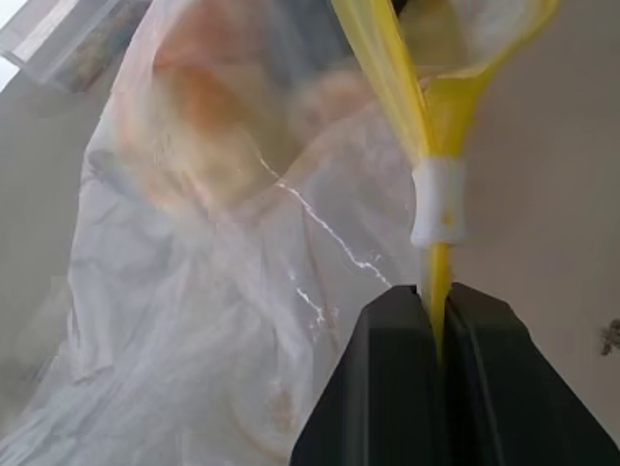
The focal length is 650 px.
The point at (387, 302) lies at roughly 84 millimeters from the camera.
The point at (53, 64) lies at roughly 445 millimeters from the camera.
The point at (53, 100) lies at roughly 486 millimeters from the camera.
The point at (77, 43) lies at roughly 446 millimeters from the camera.
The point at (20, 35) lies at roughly 501 millimeters from the camera.
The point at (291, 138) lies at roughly 163 millimeters from the camera.
